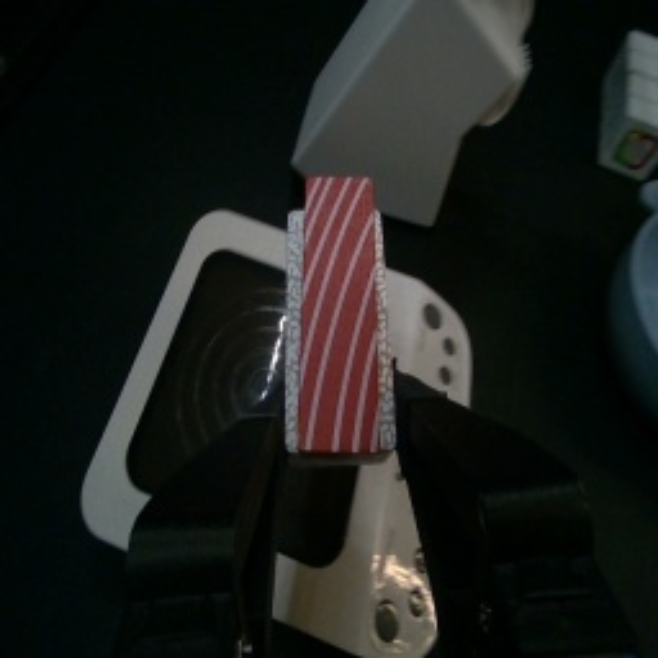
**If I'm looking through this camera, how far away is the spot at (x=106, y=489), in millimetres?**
approx. 167 mm

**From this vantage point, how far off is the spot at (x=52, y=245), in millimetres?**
approx. 207 mm

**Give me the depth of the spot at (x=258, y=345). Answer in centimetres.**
approx. 19.3 cm

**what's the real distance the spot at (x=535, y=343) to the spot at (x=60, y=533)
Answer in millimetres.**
approx. 232 mm

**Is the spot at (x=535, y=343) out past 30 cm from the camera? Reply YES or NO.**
NO

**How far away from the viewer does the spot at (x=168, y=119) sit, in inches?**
approx. 9.2 in

